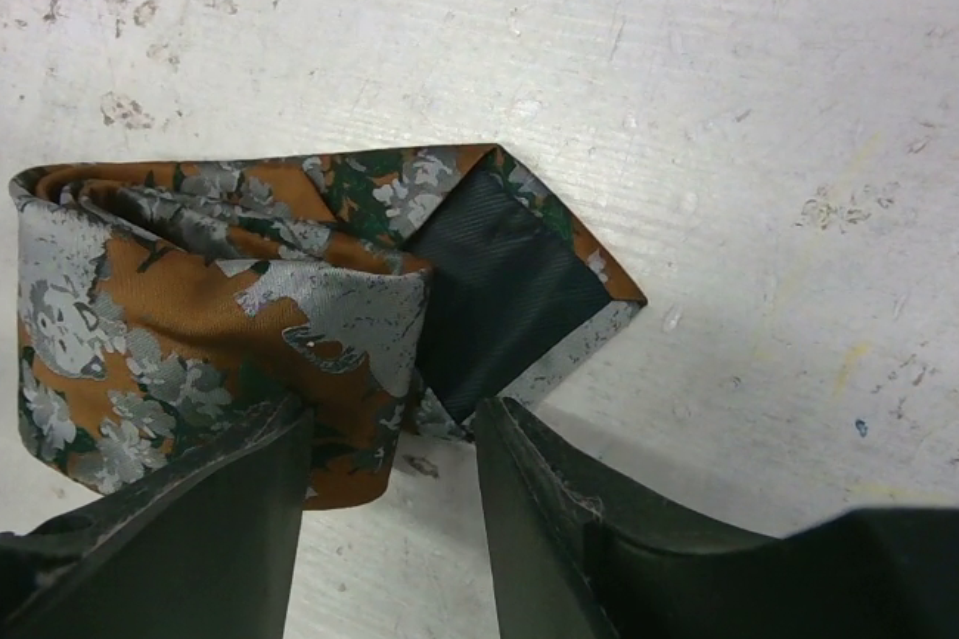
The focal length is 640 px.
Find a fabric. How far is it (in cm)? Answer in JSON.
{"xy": [384, 281], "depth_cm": 13.8}
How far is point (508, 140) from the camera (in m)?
0.170
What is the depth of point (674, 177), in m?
0.158
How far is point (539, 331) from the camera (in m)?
0.167
